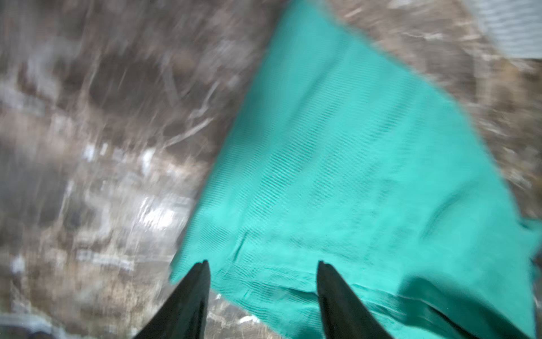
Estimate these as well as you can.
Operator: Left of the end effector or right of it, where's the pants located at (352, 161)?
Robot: right
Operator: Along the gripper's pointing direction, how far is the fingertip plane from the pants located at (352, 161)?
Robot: around 4.4in
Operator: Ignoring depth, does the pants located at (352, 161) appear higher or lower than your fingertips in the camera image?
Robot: higher
